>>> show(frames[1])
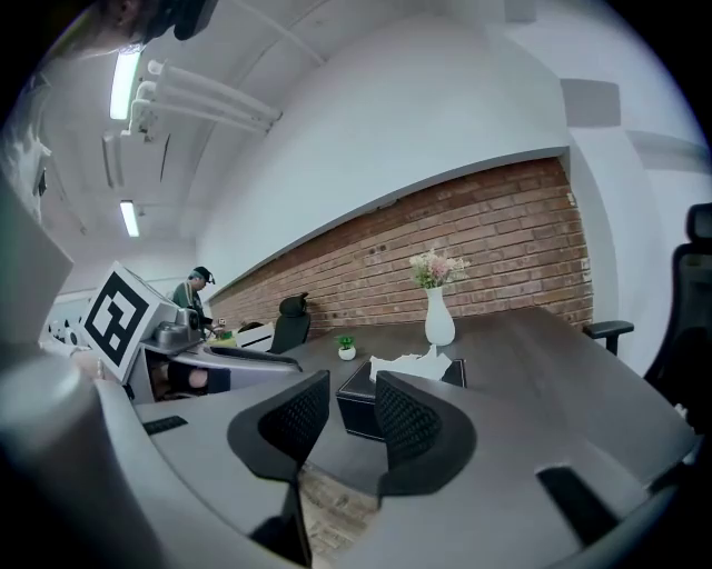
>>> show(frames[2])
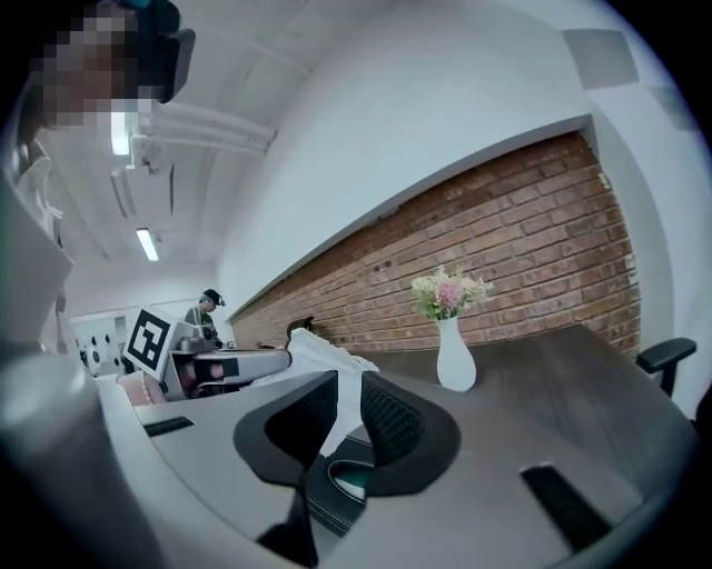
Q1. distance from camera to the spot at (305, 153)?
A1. About 36.8 in

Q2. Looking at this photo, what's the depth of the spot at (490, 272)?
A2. About 21.0 in

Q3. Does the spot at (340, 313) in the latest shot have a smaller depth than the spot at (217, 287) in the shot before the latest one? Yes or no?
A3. Yes

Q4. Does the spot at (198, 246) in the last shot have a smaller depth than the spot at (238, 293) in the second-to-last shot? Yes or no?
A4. No

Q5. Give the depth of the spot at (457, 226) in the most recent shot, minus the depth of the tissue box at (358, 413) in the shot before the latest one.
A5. 13.7 in

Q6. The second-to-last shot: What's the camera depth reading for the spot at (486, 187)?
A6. About 23.7 in

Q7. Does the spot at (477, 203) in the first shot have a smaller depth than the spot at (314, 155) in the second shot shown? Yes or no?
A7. Yes

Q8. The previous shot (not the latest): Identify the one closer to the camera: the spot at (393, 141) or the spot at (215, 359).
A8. The spot at (215, 359)

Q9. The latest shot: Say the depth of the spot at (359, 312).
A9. About 37.7 in

